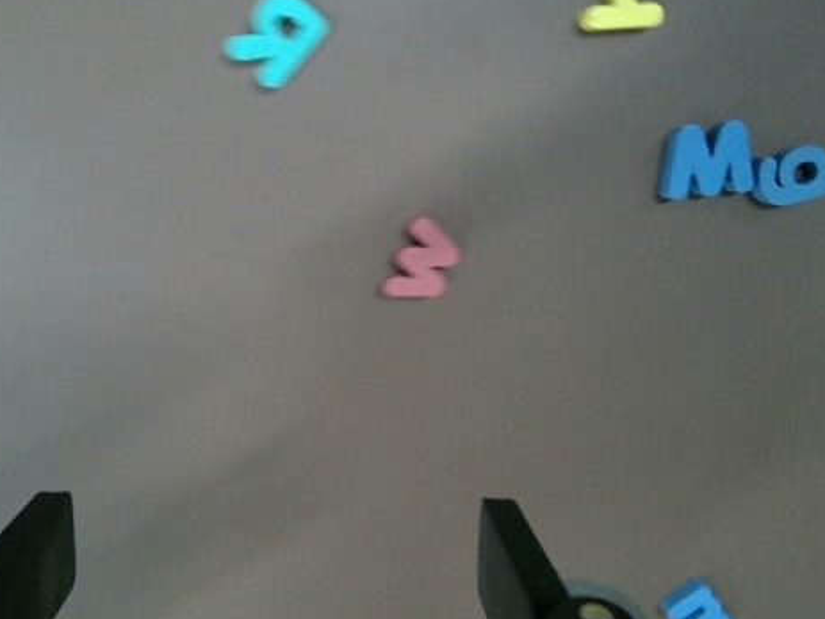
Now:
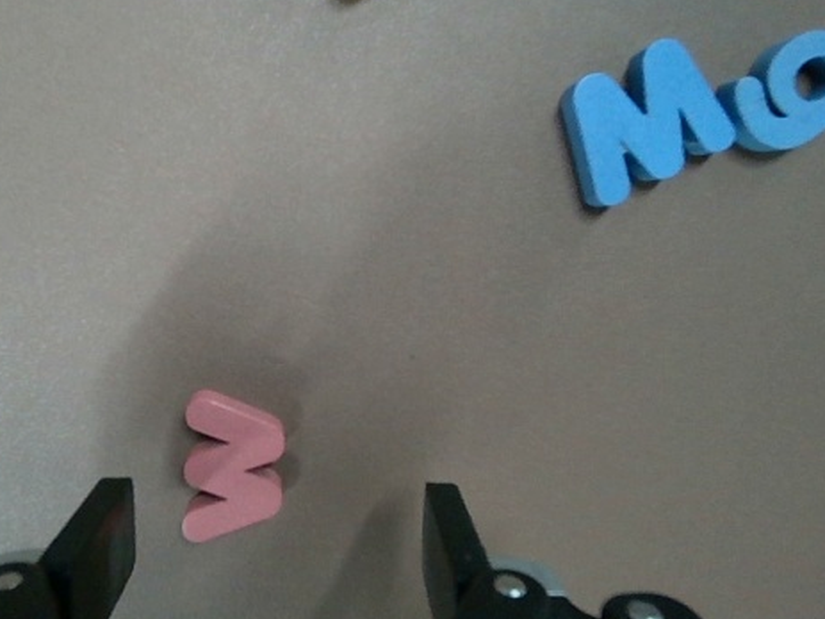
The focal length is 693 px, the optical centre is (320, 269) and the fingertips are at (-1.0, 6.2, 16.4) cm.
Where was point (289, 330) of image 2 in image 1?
[480, 203]
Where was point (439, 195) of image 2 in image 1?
[585, 158]
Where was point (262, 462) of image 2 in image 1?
[441, 265]
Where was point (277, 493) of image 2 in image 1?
[443, 285]
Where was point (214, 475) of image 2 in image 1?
[412, 263]
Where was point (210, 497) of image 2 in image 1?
[405, 274]
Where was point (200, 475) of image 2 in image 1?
[404, 261]
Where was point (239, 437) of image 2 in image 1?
[434, 248]
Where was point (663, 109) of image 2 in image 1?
[721, 158]
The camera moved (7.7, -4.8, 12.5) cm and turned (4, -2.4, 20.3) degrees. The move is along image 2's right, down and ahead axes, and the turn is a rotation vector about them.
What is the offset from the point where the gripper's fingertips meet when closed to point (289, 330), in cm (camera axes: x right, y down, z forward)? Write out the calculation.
Same point in image 1: (480, 203)
Lens distortion: small
With the camera's turn undone = (480, 203) rotated by (-4, 2.4, -20.3) degrees = (484, 194)
Disparity in x = 484 - 289 = 195 px
Pixels from centre = 484 - 320 = 164 px
Depth = (focal length × move right - pixels from centre × move ahead) / disparity = (693 × 7.7 - 164 × 12.5) / 195 = (5336.1 - 2050) / 195 = 3286.1 / 195 = 16.9 cm
Right of the camera = (x - centre x) × depth / focal length = (289 - 320) × 16.9 / 693 = -0.8 cm
Down from the camera = (y - centre y) × depth / focal length = (330 - 269) × 16.9 / 693 = 1.5 cm
From the fingertips = (right, down, depth) - fingertips = (-0.8, 1.5, 16.9) - (-1.0, 6.2, 16.4) = (0.2, -4.7, 0.5) cm
Between the fingers? no
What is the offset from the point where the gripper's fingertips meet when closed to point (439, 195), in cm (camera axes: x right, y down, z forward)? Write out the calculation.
Same point in image 1: (585, 158)
Lens distortion: small
With the camera's turn undone = (585, 158) rotated by (-4, 2.4, -20.3) degrees = (567, 115)
Disparity in x = 567 - 439 = 128 px
Pixels from centre = 567 - 320 = 247 px
Depth = (focal length × move right - pixels from centre × move ahead) / disparity = (693 × 7.7 - 247 × 12.5) / 128 = (5336.1 - 3087.5) / 128 = 2248.6 / 128 = 17.6 cm
Right of the camera = (x - centre x) × depth / focal length = (439 - 320) × 17.6 / 693 = 3.0 cm
Down from the camera = (y - centre y) × depth / focal length = (195 - 269) × 17.6 / 693 = -1.9 cm
From the fingertips = (right, down, depth) - fingertips = (3.0, -1.9, 17.6) - (-1.0, 6.2, 16.4) = (4.0, -8.1, 1.2) cm
Between the fingers? no
